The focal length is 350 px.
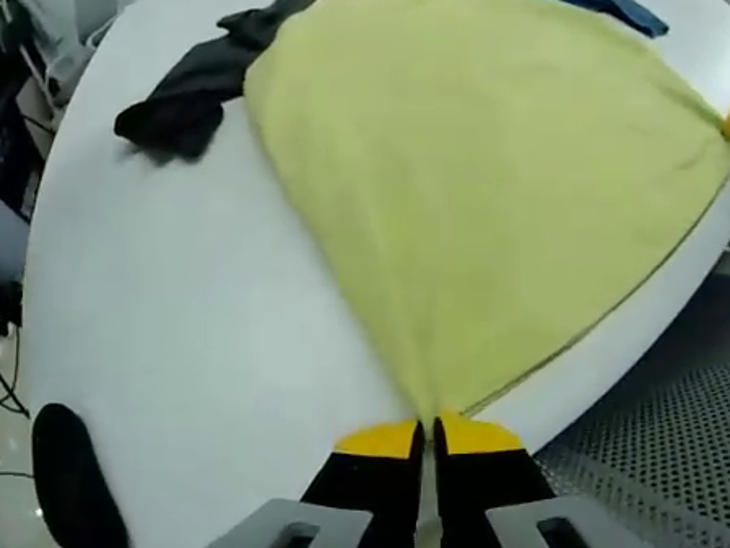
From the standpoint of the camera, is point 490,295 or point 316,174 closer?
point 490,295

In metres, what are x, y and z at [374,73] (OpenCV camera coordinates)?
(0.002, -0.133, 0.204)

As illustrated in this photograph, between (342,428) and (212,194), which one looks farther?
(212,194)

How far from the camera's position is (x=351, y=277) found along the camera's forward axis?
0.149 meters

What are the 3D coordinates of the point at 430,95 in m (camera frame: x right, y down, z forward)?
(0.037, -0.111, 0.191)

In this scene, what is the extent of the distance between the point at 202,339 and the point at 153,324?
0.036 meters

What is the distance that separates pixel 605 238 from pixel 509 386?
8.8 centimetres

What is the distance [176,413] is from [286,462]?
0.196 feet

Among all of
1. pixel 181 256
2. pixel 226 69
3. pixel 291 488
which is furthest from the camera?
pixel 226 69

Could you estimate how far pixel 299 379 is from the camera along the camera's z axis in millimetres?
136

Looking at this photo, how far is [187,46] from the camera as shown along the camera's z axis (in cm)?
28.7

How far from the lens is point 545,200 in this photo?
5.95 inches

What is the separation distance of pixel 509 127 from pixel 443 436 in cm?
16.7

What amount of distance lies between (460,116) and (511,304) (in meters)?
0.116

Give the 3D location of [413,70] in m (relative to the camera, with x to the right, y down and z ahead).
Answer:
(0.028, -0.136, 0.201)

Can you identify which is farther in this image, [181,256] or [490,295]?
[181,256]

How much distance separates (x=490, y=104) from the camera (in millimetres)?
183

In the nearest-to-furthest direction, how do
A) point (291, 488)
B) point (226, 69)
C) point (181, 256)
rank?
point (291, 488) < point (181, 256) < point (226, 69)

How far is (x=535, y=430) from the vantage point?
113 mm

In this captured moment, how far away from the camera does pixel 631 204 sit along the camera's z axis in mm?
144

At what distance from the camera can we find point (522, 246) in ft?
0.469

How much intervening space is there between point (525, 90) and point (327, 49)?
0.149 metres

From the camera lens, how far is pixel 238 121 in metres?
0.207
